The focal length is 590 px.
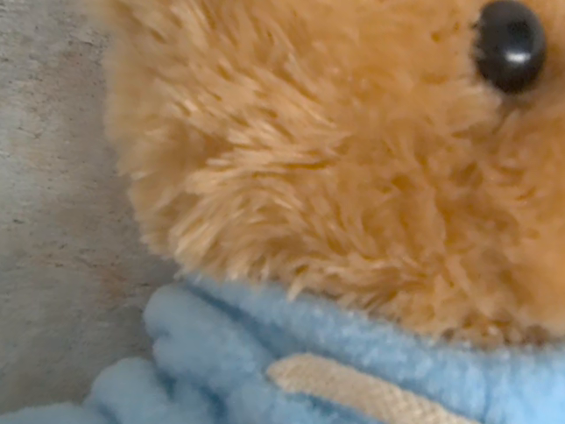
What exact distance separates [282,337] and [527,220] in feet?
0.138

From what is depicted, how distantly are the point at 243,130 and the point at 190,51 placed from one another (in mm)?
14

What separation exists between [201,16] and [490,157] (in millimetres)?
48

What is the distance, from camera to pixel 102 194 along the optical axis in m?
0.151

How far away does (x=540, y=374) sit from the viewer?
8.5 centimetres

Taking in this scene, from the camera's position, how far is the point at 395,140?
89mm

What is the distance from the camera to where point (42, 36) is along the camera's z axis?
5.91 inches

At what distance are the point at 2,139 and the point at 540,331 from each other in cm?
12.1

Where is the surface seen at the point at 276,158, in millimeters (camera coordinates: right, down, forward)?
(0, -8, 91)

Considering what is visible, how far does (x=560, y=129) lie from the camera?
3.27 inches

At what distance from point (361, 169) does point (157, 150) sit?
0.032 meters

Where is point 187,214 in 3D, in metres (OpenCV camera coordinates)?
(-0.014, 0.000, 0.095)

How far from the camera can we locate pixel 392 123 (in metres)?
0.089

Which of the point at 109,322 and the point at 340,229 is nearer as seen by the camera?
the point at 340,229

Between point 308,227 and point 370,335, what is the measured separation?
1.8 cm

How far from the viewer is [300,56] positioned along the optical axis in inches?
3.50

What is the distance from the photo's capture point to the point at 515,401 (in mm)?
84

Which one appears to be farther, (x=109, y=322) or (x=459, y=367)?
(x=109, y=322)

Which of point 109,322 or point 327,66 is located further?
point 109,322

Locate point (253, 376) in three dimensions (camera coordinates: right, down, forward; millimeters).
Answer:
(-4, 24, 96)

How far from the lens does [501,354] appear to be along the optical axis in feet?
0.280
